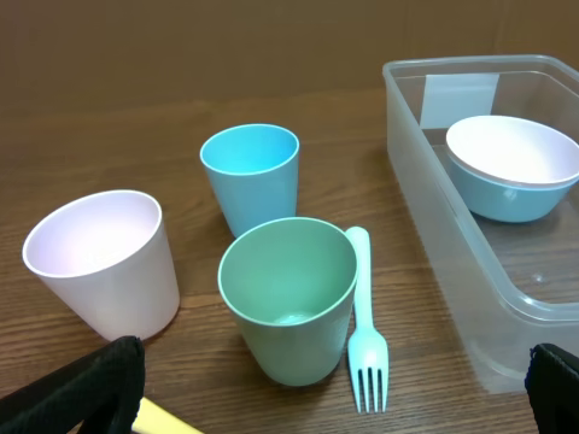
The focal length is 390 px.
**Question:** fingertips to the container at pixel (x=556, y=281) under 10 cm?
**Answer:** nope

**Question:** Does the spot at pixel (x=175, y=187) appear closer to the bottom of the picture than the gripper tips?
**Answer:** nope

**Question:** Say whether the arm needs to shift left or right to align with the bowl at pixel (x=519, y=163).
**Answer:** right

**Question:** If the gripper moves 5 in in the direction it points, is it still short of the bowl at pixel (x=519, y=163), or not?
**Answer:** yep

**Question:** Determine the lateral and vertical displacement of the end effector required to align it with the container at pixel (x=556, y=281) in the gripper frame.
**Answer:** 17.1 cm to the right; 10.7 cm down

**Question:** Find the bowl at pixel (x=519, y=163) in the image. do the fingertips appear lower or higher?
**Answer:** lower

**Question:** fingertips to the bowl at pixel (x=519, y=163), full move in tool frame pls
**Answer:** 17.4 cm to the right; 4.7 cm down; 29.4 cm forward

